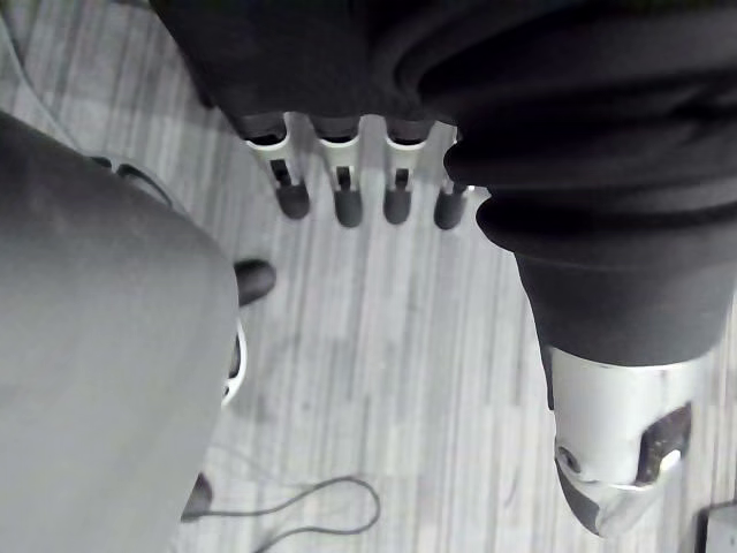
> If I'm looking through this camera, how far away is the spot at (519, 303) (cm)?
approx. 74.3cm
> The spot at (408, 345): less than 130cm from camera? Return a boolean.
true
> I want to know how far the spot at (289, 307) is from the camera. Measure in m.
approx. 0.610m
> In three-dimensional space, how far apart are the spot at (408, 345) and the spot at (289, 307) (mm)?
approx. 235mm
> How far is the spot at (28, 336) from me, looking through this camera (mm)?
approx. 106mm
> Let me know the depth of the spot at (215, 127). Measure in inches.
approx. 22.7in
